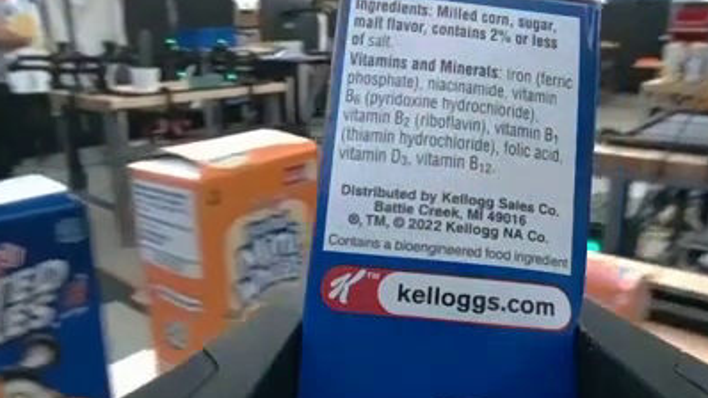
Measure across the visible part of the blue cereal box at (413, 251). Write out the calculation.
Physical span: about 4.0 cm
Opposite edges: (313, 247), (583, 259)
Apparent span = sqrt((583 - 313)^2 + (259 - 247)^2) = 270 px
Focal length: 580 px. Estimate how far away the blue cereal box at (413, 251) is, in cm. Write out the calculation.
Distance = focal length * physical span / apparent span = 580 * 4.0 / 270 = 8.6 cm
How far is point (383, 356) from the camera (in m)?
0.082
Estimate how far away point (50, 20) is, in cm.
393.3
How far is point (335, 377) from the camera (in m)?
0.082
